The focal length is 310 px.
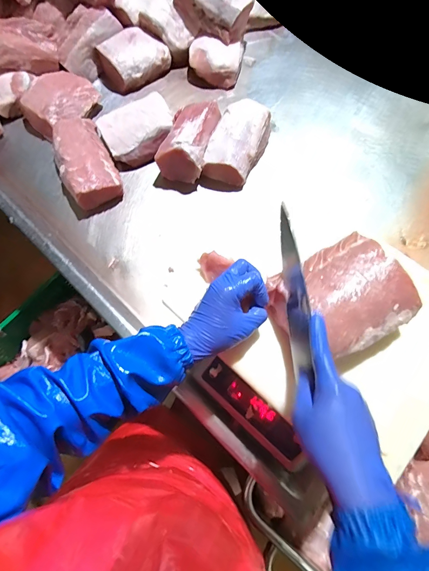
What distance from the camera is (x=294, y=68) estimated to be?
779 millimetres

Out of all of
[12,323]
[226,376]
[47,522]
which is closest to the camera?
[47,522]

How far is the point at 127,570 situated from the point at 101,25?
95.1 centimetres

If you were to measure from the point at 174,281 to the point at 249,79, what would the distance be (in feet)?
1.810

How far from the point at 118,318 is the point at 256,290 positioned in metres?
0.285

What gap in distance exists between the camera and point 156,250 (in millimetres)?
636

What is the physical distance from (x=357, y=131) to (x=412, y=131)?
0.403ft

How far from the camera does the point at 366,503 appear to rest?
0.871 ft

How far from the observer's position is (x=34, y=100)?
0.673m

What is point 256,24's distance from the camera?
0.822 metres

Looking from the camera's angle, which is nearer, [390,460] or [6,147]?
[390,460]

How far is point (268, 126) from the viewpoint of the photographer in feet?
2.260

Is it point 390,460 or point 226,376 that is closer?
point 390,460

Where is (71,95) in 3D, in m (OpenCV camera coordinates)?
(-0.317, -0.423, 0.699)

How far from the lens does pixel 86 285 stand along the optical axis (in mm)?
582

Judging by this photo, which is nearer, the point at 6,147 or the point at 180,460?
the point at 180,460

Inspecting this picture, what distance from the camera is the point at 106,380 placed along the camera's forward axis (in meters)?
0.348

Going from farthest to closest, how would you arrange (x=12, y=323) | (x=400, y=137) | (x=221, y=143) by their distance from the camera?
(x=12, y=323)
(x=400, y=137)
(x=221, y=143)

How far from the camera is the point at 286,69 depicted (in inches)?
30.73

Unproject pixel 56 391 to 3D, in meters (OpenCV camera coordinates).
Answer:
(-0.167, 0.112, 0.333)

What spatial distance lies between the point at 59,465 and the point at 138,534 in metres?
0.140

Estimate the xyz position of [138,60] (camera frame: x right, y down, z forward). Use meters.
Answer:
(-0.177, -0.526, 0.734)

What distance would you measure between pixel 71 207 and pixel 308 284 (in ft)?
1.697
